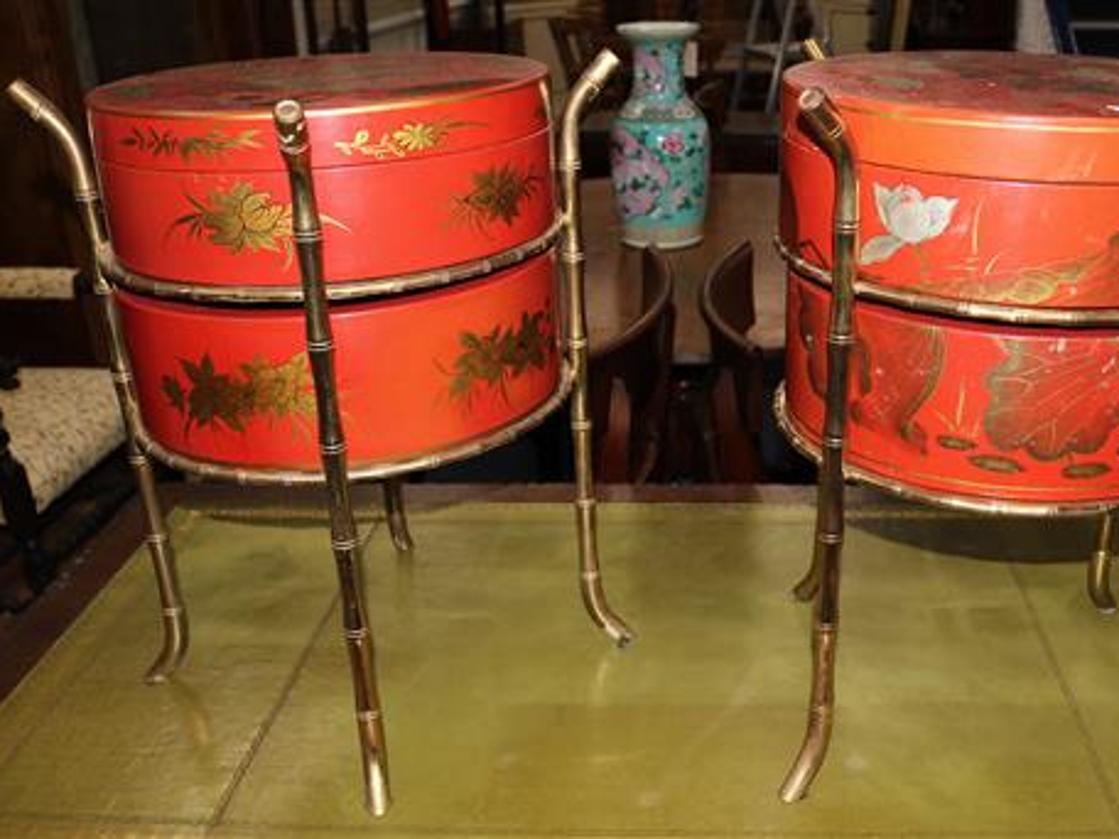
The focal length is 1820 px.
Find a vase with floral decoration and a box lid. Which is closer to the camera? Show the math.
Vase with floral decoration: pixel (661, 143), depth: about 284.6 cm
Box lid: pixel (1044, 116), depth: about 137.4 cm
Comparison: 137.4 < 284.6
Answer: box lid
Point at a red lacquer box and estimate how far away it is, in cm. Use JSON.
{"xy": [1031, 273], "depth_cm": 140.5}
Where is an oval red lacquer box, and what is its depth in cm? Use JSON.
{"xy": [1036, 175], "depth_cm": 138.0}
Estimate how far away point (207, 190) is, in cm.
146.6
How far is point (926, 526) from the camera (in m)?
2.048
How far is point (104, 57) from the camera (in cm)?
322.7
